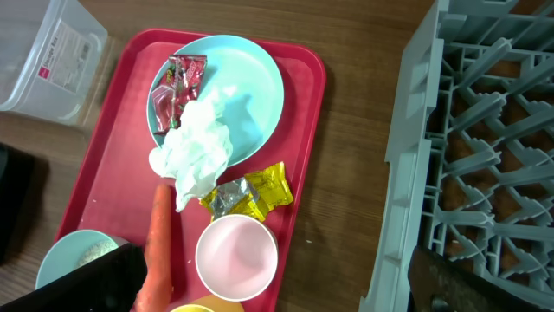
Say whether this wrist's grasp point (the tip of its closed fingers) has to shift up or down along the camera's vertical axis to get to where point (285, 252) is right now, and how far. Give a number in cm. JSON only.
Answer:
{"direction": "down", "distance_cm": 7.5}

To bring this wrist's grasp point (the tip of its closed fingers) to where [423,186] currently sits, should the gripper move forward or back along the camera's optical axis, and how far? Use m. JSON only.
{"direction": "forward", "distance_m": 0.131}

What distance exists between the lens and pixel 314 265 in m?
0.322

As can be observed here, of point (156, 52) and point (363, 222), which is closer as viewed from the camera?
point (363, 222)

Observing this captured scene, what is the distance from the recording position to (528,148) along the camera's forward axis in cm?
28.9

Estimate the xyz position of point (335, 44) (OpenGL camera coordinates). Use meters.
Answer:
(0.082, 0.148, -0.375)

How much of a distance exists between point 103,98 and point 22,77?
0.337ft

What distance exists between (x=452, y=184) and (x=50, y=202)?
1.718 feet

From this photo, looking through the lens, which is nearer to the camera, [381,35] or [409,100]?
[409,100]

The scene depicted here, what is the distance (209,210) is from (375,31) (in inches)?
12.22

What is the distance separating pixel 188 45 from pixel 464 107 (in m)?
0.355

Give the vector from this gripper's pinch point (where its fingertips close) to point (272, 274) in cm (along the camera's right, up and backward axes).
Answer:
(-0.1, -6.9, -15.1)

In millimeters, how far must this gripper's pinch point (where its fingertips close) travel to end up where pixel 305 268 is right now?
250

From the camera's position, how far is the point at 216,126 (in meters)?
0.338

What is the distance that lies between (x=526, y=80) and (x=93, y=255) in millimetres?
539

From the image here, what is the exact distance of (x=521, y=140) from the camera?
11.99 inches

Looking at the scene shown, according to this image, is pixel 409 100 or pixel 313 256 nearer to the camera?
pixel 409 100

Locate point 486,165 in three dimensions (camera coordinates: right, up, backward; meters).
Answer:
(0.192, -0.009, -0.251)

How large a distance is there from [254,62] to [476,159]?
27.6 centimetres

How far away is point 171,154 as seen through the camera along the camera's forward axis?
32.1cm

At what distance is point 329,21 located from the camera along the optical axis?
15.12 inches

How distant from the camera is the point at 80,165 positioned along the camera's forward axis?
1.315ft

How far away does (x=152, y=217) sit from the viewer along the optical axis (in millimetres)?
343

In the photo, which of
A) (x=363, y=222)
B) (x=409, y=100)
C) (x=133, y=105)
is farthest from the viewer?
(x=133, y=105)

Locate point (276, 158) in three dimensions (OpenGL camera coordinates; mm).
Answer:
(3, -4, -353)

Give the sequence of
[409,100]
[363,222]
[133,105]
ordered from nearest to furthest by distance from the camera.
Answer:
[409,100] → [363,222] → [133,105]

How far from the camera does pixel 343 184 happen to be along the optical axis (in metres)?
0.336
